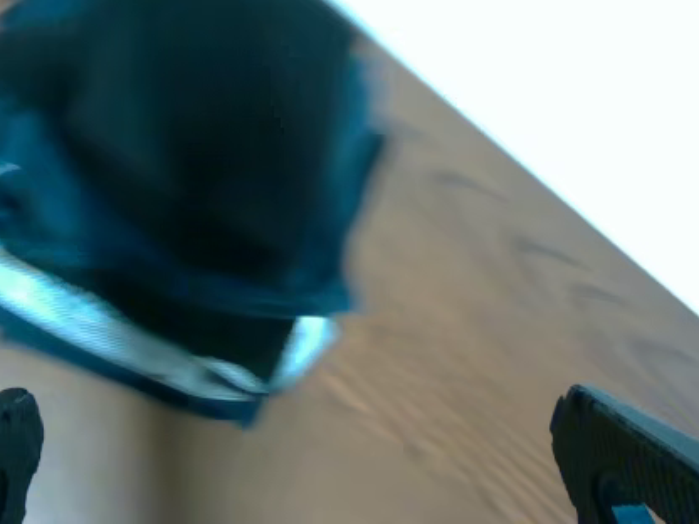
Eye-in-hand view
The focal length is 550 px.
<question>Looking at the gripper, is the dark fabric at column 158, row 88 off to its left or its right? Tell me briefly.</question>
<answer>Easy: left.</answer>
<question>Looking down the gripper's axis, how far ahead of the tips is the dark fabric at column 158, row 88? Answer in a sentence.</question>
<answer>I'd say 22.8 cm.</answer>
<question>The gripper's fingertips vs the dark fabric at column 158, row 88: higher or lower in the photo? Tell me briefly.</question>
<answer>In the photo, the gripper's fingertips appear lower than the dark fabric at column 158, row 88.</answer>
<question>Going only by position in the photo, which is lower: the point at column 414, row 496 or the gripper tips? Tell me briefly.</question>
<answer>The point at column 414, row 496 is lower in the photo.</answer>
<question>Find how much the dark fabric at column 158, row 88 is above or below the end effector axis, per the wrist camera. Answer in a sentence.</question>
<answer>Jog 0.7 cm up.</answer>
